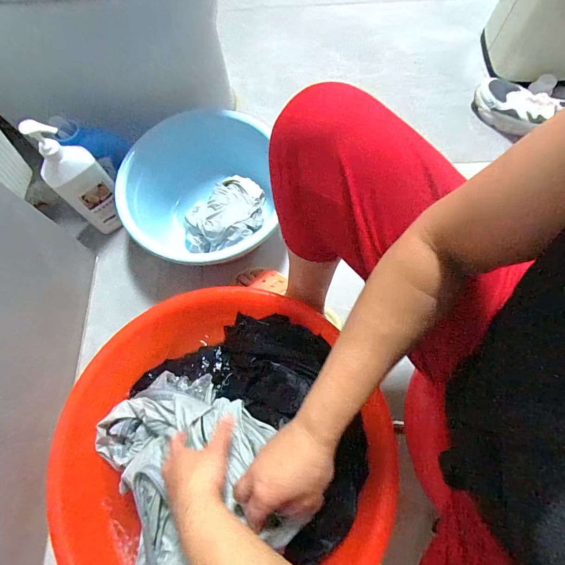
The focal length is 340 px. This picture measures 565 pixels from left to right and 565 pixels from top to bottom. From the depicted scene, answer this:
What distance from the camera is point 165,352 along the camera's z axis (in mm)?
644

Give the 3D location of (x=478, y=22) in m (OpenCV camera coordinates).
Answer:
(0.625, -0.828, 1.089)

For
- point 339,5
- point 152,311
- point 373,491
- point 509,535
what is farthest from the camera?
point 339,5

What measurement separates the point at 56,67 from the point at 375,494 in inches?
34.48

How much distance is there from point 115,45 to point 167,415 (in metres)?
0.66

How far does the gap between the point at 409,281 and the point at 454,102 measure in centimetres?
87.5

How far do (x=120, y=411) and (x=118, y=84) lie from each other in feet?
2.09

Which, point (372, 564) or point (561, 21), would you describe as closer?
point (372, 564)

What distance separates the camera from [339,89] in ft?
1.12

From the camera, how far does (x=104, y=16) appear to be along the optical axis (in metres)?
0.56

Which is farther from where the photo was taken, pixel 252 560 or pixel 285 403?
pixel 285 403

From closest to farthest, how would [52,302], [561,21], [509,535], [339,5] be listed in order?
1. [509,535]
2. [52,302]
3. [561,21]
4. [339,5]

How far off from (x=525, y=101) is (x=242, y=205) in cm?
73.9

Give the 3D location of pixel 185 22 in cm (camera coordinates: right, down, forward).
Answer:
(-19.0, -50.7, 66.5)

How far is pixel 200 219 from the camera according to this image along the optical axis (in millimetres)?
713

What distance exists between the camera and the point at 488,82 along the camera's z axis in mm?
892

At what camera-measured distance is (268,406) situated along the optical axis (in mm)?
528

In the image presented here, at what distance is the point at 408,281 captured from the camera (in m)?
0.30

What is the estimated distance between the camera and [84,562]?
47.7 centimetres

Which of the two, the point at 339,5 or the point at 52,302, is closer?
the point at 52,302

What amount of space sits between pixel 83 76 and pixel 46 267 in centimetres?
36.5

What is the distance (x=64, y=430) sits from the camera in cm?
53.3

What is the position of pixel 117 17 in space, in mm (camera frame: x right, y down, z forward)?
(-275, -441, 568)
